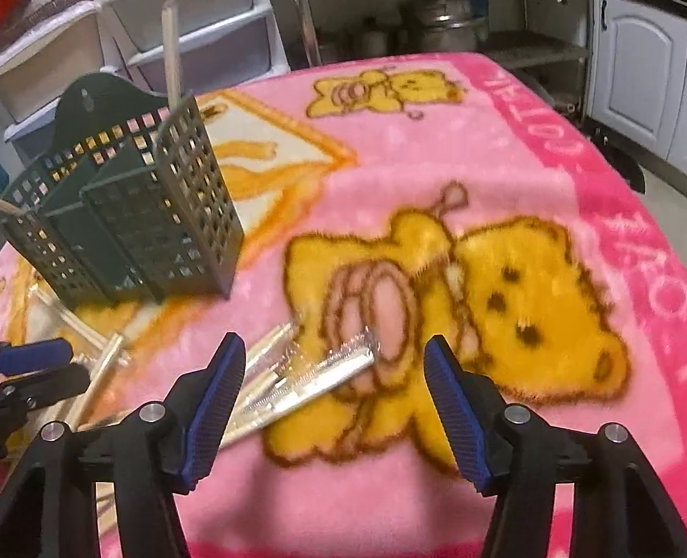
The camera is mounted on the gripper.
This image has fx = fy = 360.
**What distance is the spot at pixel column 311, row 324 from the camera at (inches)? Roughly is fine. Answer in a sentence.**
Measured from the camera, the spot at pixel column 311, row 324 is 8 in away.

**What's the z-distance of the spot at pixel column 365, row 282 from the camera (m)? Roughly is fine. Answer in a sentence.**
The depth of the spot at pixel column 365, row 282 is 0.23 m.

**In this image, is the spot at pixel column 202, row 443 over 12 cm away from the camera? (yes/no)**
no

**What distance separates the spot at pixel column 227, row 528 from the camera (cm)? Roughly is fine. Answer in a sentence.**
In this image, the depth of the spot at pixel column 227, row 528 is roughly 14 cm.

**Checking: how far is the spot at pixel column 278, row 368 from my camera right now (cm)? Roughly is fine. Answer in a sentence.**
From the viewpoint of this photo, the spot at pixel column 278, row 368 is 19 cm away.

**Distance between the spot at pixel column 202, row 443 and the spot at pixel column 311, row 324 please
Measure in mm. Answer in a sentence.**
The distance from the spot at pixel column 202, row 443 to the spot at pixel column 311, row 324 is 139 mm.

